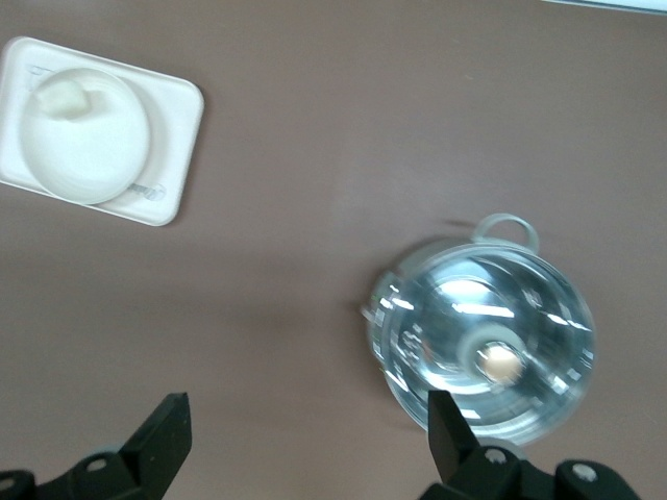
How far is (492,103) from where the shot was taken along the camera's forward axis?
57.5 centimetres

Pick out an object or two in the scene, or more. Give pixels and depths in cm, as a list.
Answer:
- tray (177, 157): 60.0 cm

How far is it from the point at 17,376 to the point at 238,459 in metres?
0.38

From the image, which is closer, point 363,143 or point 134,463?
point 134,463

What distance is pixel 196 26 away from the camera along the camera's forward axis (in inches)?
23.20

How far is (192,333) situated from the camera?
62.3 centimetres

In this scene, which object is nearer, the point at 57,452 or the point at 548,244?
the point at 548,244

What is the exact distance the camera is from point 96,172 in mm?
607

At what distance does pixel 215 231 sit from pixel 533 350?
476 millimetres

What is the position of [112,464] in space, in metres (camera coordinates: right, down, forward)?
(-0.058, 0.055, 0.104)

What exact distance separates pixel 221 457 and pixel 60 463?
0.866 ft

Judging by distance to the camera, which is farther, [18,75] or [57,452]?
[57,452]

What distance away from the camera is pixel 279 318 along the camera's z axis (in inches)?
24.15

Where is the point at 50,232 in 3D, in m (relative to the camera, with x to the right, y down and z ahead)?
(-0.444, -0.029, 0.621)

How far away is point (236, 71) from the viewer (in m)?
0.59

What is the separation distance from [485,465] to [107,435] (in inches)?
28.22

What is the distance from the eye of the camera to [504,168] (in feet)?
1.90

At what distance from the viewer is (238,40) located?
587mm
